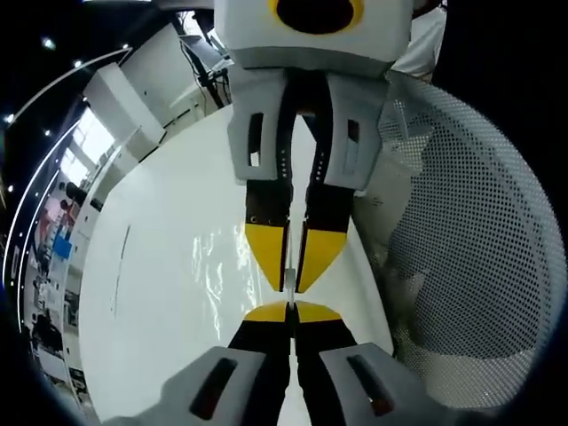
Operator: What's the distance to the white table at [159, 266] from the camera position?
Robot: Roughly 29.7cm.
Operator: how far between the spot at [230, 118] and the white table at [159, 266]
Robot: Roughly 48.8cm.
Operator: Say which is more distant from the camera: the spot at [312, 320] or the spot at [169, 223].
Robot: The spot at [169, 223].
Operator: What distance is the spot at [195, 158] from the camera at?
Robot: Roughly 46.4cm.
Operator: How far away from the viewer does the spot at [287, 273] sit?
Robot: Roughly 12.3cm.
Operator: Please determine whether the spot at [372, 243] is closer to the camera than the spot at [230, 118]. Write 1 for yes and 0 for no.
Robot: 1
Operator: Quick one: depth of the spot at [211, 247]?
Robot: Roughly 28.0cm.
